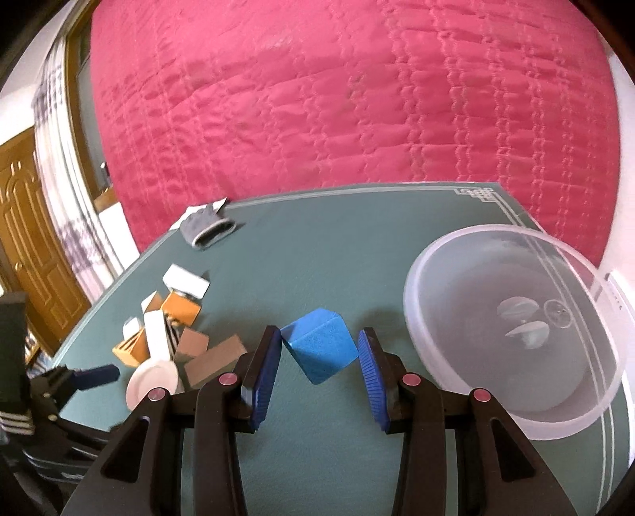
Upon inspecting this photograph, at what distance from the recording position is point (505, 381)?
12.6 cm

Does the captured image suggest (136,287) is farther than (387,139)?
No

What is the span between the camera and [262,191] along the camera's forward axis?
21.86 inches

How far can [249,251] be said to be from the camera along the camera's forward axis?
1.156 ft

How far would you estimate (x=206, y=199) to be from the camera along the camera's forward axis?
1.970ft

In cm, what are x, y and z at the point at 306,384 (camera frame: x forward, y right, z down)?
(16.9, -0.8, 8.6)

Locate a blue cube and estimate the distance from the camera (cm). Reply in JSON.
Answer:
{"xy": [317, 349], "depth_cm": 11.1}

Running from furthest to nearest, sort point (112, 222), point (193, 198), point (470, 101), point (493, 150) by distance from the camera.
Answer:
point (112, 222), point (193, 198), point (493, 150), point (470, 101)

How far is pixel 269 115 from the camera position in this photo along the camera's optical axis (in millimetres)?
446

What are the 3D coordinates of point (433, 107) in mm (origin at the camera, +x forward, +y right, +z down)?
(358, 223, -311)

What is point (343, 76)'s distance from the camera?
366mm

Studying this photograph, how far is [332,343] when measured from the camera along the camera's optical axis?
0.11 metres

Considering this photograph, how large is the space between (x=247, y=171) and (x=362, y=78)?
335 mm

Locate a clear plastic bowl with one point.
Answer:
(420, 278)

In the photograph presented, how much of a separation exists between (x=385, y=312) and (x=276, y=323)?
3.99 inches

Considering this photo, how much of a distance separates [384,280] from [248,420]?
206 mm

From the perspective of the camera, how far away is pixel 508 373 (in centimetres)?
12.9

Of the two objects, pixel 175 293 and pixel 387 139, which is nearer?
pixel 175 293

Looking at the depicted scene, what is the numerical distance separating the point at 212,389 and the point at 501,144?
1.902 ft
